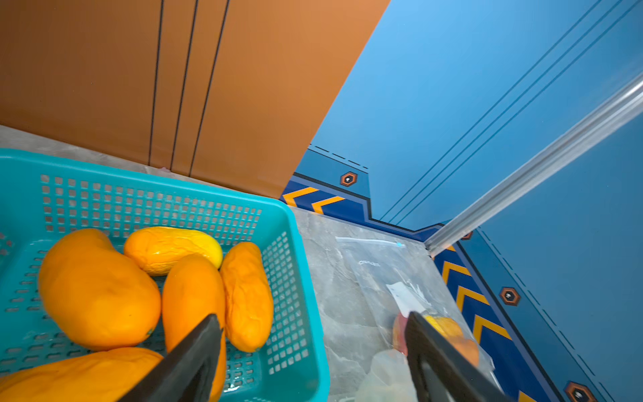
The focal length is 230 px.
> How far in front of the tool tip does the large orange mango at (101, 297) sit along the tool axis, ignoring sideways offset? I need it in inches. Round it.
Roughly 4 in.
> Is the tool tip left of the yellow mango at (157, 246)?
No.
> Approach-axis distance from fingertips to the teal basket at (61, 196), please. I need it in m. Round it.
Roughly 0.17 m.
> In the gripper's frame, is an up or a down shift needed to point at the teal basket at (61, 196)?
Down.
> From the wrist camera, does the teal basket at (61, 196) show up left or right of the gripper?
Left.
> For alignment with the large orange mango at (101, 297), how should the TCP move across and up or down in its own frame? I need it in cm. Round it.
Left by 21 cm and down by 9 cm.
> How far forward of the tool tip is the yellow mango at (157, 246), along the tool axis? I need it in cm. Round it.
Roughly 17 cm.
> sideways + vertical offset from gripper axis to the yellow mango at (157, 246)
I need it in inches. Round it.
Left by 8 in and down by 4 in.
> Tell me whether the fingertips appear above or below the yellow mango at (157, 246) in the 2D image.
Below.
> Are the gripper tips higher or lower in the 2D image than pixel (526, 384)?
Higher.
